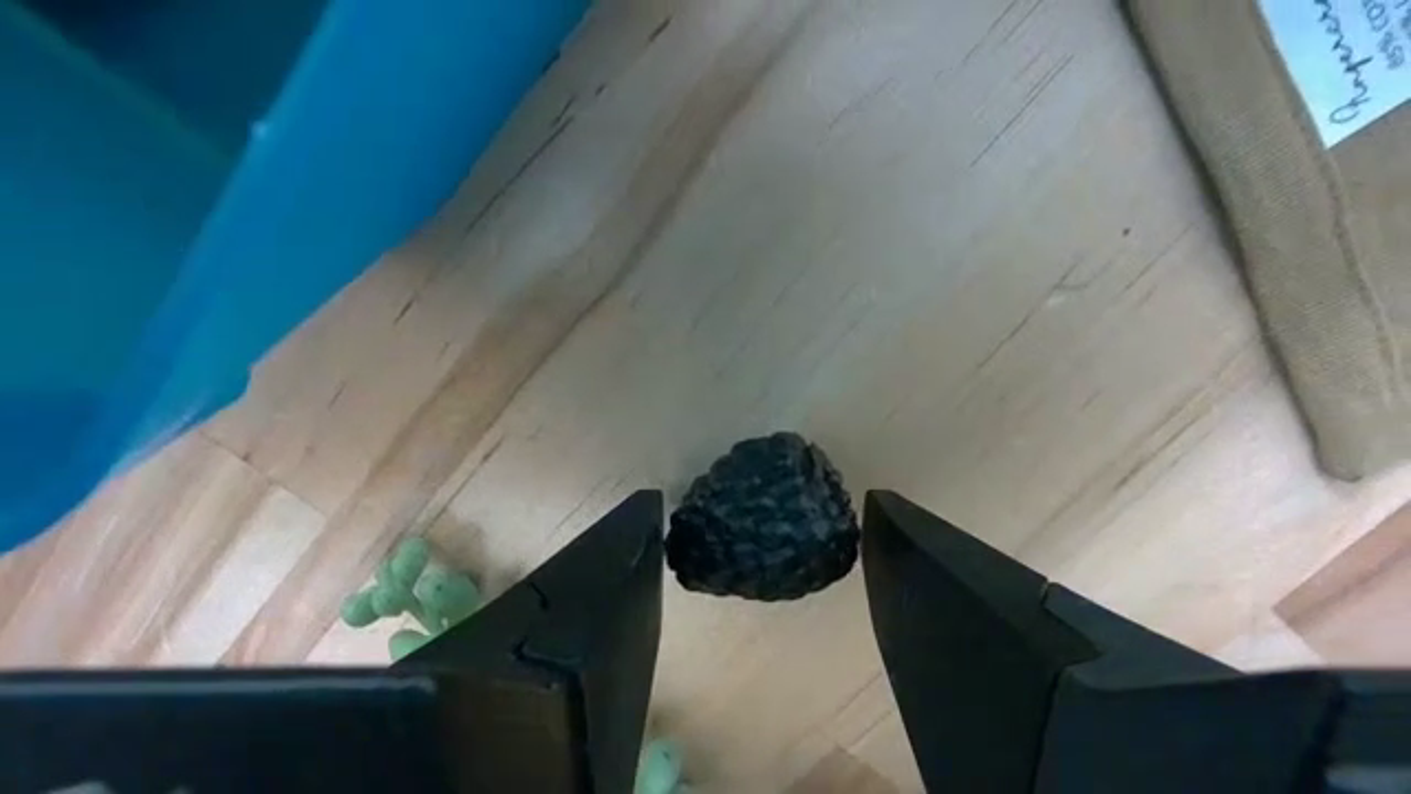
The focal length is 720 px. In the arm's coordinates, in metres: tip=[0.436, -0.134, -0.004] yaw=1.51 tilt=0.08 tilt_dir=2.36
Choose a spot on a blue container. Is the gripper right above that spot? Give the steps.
Blue container: pixel (144, 212)
Where the gripper would land: (776, 528)
Gap right in the picture: about -0.072 m
Gap up in the picture: about 0.049 m
Picture right, in the arm's axes = (cos(yaw), sin(yaw)) = (cos(1.51), sin(1.51)) = (0.061, 0.998)
Picture up, in the arm's axes = (-sin(yaw), cos(yaw)) = (-0.998, 0.061)
Move = gap right * picture right + gap up * picture up = -0.072 * (0.061, 0.998) + 0.049 * (-0.998, 0.061) = (-0.053, -0.069) m
Goal = tip + move = (0.436, -0.134) + (-0.053, -0.069) = (0.383, -0.203) m
Length of the move = sqrt((-0.053)^2 + (-0.069)^2) = 0.087 m
Lined up (within 0.02 m)? 0.087 >= 0.02, so no
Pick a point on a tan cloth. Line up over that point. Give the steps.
Tan cloth: pixel (1315, 199)
Where the gripper would land: (776, 528)
Gap right in the picture: about 0.075 m
Gap up in the picture: about 0.049 m
Picture right, in the arm's axes = (cos(yaw), sin(yaw)) = (cos(1.51), sin(1.51)) = (0.061, 0.998)
Picture up, in the arm's axes = (-sin(yaw), cos(yaw)) = (-0.998, 0.061)
Move = gap right * picture right + gap up * picture up = 0.075 * (0.061, 0.998) + 0.049 * (-0.998, 0.061) = (-0.044, 0.078) m
Goal = tip + move = (0.436, -0.134) + (-0.044, 0.078) = (0.392, -0.056) m
Length of the move = sqrt((-0.044)^2 + 0.078^2) = 0.090 m
Lined up before the move (within 0.02 m)? 0.090 >= 0.02, so no
